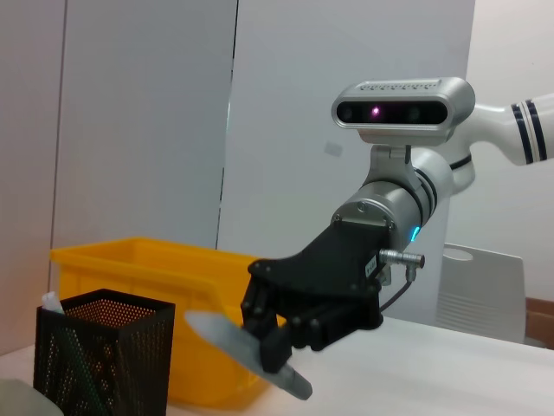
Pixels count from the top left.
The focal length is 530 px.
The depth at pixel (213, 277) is 23.9 inches.
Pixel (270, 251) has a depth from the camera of 38.2 inches.
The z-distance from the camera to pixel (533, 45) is 93.6 inches.
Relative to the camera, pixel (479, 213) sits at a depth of 95.9 inches.
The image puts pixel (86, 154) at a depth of 25.1 inches.
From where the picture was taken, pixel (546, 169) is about 93.7 inches away.
